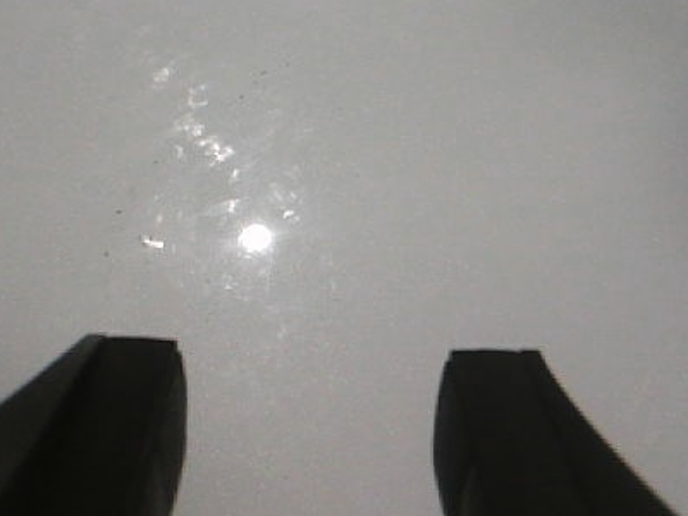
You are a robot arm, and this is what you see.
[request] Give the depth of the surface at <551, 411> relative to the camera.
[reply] 10.1 cm
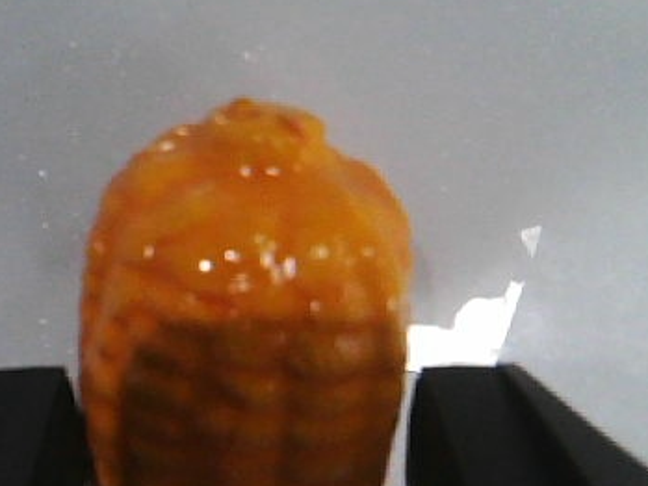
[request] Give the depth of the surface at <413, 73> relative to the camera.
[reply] 13.5 cm
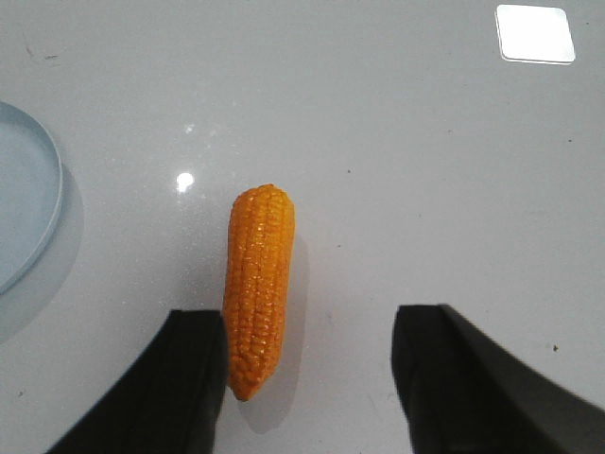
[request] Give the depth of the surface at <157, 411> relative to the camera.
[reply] 7.8 cm
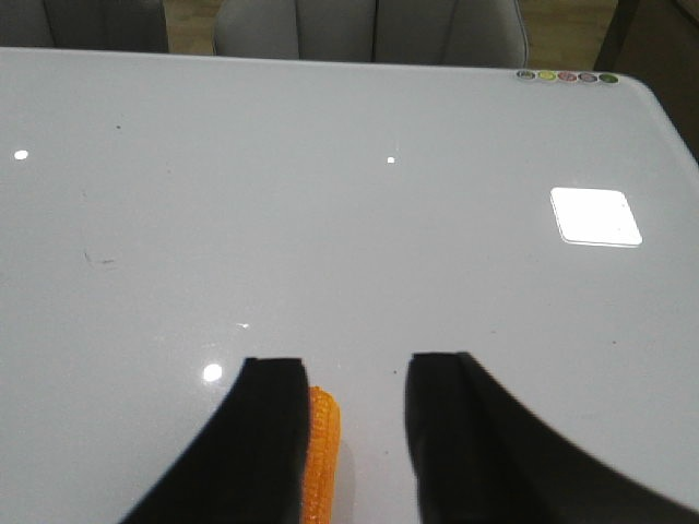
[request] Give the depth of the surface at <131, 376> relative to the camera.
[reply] 41.8 cm
